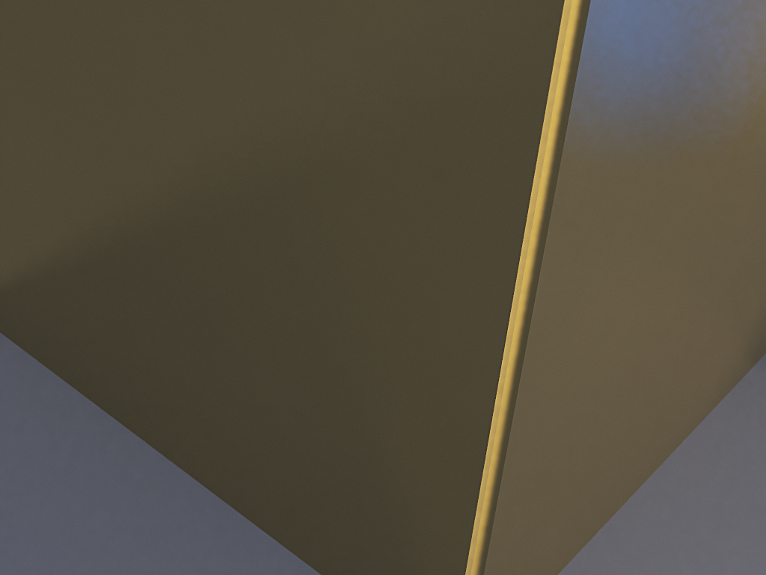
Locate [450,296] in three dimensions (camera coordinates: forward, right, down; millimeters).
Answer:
(508, 20, 2)

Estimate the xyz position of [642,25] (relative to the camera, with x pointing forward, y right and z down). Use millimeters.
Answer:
(447, 66, -67)

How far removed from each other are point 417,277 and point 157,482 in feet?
0.688

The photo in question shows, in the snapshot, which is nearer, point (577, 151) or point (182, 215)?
point (577, 151)

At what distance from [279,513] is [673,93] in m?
0.244

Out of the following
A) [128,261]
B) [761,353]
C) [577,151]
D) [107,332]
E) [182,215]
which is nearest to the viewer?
[577,151]

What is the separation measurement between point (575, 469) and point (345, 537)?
87 millimetres

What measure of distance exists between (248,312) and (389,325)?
2.73 inches

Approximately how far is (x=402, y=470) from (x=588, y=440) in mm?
69

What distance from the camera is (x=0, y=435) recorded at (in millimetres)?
693

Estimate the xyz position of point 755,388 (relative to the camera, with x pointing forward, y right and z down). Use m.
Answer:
(0.735, 0.156, 0.042)

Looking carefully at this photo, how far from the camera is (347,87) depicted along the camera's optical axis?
0.487 m

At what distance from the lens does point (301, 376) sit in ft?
1.931

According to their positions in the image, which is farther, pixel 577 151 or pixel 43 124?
pixel 43 124

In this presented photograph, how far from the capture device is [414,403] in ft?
1.810

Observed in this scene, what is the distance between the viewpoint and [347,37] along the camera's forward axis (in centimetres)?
47.5

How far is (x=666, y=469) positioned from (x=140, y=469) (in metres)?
0.209

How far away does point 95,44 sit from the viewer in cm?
56.0

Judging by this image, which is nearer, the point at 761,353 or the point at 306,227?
the point at 306,227

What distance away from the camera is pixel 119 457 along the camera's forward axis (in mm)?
689

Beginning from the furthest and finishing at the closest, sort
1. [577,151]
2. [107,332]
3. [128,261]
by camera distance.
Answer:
[107,332], [128,261], [577,151]

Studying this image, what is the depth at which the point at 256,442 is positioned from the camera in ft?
2.081

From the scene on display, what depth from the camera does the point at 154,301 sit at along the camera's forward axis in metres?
0.627
